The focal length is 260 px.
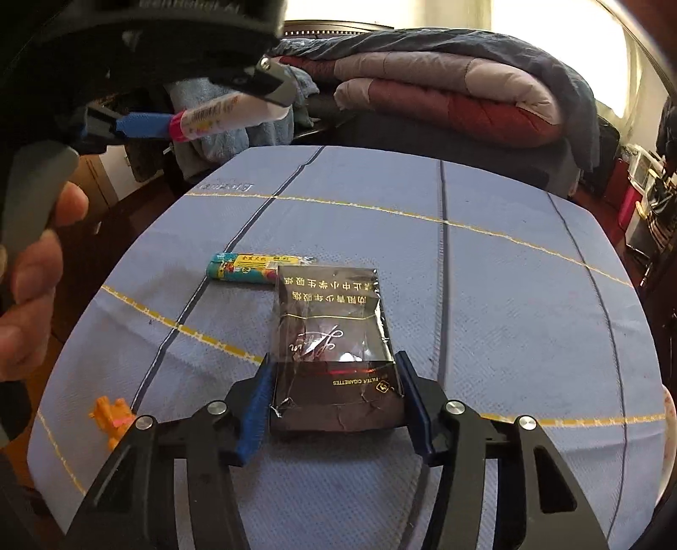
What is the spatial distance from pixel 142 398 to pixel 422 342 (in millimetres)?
175

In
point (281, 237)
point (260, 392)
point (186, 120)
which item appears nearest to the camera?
point (260, 392)

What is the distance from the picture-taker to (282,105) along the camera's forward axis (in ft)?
0.330

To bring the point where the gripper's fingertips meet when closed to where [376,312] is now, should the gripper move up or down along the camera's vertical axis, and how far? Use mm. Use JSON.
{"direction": "up", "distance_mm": 26}

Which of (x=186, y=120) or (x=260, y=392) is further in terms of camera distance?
(x=186, y=120)

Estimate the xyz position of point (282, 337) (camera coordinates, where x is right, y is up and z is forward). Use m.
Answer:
(-0.023, -0.020, 0.112)

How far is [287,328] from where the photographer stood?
114 mm

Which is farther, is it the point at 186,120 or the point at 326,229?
the point at 326,229

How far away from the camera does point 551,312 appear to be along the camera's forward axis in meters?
0.140

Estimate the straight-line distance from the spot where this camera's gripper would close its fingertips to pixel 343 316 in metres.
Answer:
0.028

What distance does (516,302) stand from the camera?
14.9 centimetres

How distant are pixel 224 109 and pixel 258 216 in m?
0.125

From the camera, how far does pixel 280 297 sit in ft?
0.409

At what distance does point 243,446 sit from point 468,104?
54.4 centimetres

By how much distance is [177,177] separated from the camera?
4.009 feet

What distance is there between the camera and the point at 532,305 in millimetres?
146

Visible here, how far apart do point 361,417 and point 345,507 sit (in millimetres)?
48

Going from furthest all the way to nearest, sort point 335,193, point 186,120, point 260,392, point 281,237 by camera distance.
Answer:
point 335,193 > point 281,237 > point 186,120 > point 260,392

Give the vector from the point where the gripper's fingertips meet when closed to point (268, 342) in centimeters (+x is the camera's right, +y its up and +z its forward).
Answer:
(-3.9, 0.7, 1.5)

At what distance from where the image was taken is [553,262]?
0.171m

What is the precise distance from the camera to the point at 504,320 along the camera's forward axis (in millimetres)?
141

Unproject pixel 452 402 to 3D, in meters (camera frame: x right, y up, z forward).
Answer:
(0.040, -0.037, 0.075)

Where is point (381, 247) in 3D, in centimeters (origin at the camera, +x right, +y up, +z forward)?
(3.5, 3.2, 18.9)

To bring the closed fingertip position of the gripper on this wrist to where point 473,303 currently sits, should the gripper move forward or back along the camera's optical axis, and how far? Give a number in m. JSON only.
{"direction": "forward", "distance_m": 0.022}

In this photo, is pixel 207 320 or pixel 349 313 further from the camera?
pixel 207 320

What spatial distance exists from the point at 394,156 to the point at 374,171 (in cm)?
6.1

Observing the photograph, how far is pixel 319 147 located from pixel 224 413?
36.5 cm
